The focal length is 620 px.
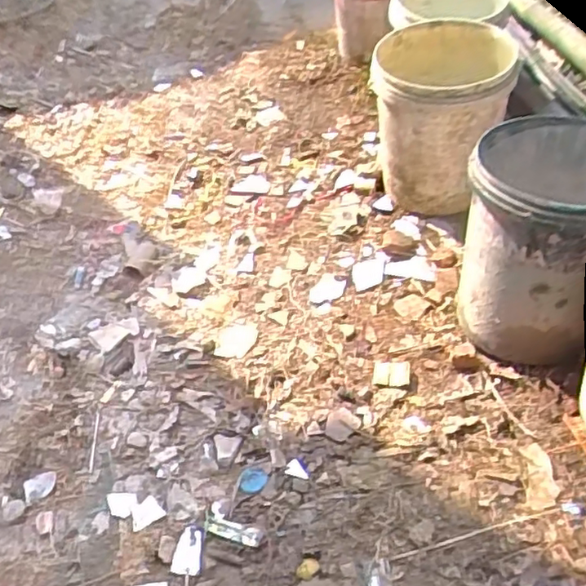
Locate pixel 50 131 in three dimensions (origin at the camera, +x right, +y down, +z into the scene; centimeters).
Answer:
(-79.9, -53.0, 204.3)

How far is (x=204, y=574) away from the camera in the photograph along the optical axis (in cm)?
101.2

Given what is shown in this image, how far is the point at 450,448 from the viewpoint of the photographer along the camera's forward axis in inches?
43.69

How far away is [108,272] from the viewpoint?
1.53m

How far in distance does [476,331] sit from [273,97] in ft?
3.99

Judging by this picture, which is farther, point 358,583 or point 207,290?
point 207,290

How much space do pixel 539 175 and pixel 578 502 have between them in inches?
23.36

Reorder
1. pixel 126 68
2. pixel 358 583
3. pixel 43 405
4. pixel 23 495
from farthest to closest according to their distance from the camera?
pixel 126 68 → pixel 43 405 → pixel 23 495 → pixel 358 583

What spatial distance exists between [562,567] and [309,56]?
1865mm

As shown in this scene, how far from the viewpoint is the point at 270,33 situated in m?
2.48

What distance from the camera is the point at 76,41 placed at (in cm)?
252.3

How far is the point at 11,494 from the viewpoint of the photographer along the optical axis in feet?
3.74

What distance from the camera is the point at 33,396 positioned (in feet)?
4.22

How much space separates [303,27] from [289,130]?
697mm

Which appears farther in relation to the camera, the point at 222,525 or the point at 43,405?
the point at 43,405

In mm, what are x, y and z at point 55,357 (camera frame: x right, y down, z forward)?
(-517, 140, 1355)

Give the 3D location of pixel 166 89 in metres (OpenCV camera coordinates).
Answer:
(-0.447, -0.721, 2.199)

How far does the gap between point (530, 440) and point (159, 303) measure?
0.84 meters

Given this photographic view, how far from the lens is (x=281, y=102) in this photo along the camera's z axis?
81.24 inches

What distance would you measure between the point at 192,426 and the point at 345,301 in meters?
0.44

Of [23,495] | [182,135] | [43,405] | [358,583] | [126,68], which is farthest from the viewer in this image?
[126,68]

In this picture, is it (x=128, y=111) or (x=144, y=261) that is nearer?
(x=144, y=261)

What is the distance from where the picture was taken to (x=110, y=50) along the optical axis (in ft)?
8.26
